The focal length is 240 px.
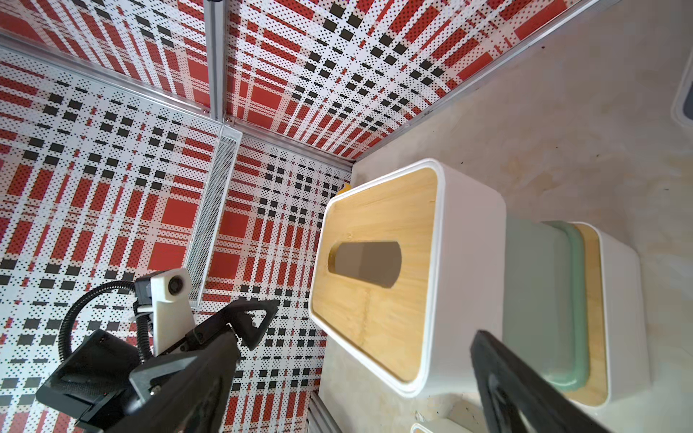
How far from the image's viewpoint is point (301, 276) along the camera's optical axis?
81.2cm

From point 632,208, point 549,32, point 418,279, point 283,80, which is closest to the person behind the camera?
point 418,279

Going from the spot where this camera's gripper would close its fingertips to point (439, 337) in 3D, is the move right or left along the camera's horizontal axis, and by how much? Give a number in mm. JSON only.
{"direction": "right", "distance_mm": 45}

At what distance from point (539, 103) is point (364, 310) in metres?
0.382

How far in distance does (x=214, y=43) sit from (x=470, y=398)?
2.278ft

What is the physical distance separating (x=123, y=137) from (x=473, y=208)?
33.31 inches

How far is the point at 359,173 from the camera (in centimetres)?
82.2

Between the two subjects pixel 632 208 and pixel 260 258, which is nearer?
pixel 632 208

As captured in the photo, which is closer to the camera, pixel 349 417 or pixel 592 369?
pixel 592 369

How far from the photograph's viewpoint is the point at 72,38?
531 millimetres

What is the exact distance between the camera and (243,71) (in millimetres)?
558

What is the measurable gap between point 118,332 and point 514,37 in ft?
3.373

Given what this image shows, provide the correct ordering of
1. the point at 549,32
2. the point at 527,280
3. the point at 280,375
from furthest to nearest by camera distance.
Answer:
the point at 280,375 > the point at 549,32 > the point at 527,280

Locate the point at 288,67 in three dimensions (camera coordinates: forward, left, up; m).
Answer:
(0.535, 0.134, 0.299)

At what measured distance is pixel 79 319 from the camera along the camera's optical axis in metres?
0.558

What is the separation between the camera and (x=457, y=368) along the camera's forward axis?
0.128 metres

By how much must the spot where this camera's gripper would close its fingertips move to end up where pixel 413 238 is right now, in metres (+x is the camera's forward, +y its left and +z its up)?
(0.051, -0.038, 0.037)

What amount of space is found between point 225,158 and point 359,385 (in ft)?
2.148

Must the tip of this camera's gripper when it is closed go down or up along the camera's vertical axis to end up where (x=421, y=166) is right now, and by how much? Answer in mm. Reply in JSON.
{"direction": "up", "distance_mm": 78}

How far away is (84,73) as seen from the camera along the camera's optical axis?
600mm

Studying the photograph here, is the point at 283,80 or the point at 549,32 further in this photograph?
the point at 283,80

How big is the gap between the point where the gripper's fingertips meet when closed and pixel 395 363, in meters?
0.054

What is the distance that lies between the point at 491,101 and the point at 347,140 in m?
0.454

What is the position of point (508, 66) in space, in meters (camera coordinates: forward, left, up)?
(0.412, -0.271, 0.231)

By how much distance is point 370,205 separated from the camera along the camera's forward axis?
20.0cm

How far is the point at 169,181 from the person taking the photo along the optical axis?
0.670 metres

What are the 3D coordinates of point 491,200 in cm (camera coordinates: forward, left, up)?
(15.7, -9.2, 0.8)
